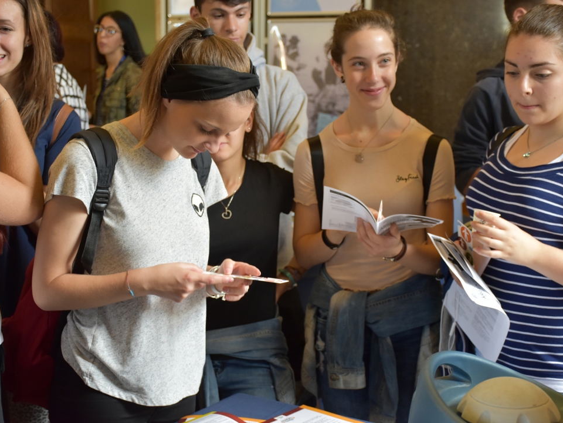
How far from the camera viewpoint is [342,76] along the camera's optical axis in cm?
199

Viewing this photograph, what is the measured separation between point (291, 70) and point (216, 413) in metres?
2.65

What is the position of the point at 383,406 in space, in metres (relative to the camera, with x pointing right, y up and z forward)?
(0.35, -0.66, 1.84)

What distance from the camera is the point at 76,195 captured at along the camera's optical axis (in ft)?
3.90

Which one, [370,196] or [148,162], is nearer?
[148,162]

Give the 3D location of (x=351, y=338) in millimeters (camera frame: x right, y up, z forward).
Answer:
(238, -432, 1840)

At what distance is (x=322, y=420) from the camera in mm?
1199

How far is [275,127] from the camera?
8.63ft

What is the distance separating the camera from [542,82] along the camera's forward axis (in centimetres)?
146

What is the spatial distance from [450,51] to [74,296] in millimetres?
3110

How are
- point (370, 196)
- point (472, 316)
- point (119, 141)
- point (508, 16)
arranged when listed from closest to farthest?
point (119, 141) → point (472, 316) → point (370, 196) → point (508, 16)

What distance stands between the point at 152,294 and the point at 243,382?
29.8 inches

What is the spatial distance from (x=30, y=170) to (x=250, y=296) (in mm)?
881

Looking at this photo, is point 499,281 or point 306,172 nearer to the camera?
point 499,281

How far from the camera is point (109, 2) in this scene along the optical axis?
142 inches

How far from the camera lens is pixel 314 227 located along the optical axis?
6.44ft

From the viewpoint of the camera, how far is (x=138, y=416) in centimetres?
136

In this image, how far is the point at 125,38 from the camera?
3490 millimetres

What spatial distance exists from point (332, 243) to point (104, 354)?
870 mm

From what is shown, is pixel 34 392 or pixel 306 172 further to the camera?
pixel 306 172

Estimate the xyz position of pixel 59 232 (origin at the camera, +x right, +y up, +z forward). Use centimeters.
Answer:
(-50, -5, 122)

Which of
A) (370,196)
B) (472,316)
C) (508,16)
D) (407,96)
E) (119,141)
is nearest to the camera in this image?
(119,141)

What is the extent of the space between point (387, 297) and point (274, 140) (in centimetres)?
101
